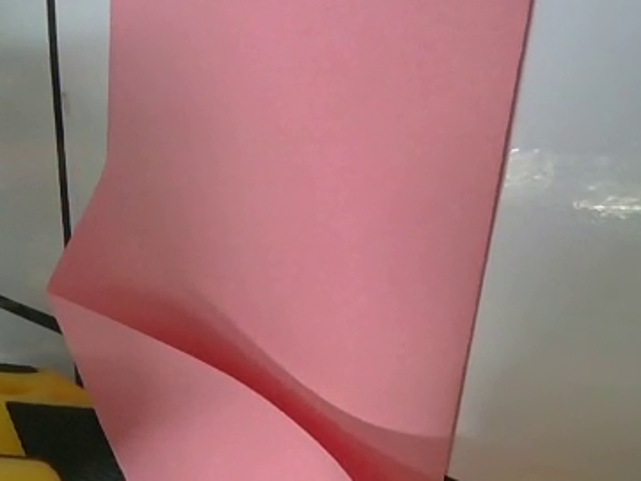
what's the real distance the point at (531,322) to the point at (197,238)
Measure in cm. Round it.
7 centimeters
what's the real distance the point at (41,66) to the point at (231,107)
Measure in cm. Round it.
7 centimeters
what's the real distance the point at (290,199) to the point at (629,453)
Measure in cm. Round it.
6 centimeters
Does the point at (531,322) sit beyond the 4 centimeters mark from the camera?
Yes
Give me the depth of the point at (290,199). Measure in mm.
117 millimeters
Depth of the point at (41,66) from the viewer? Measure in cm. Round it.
17 centimeters
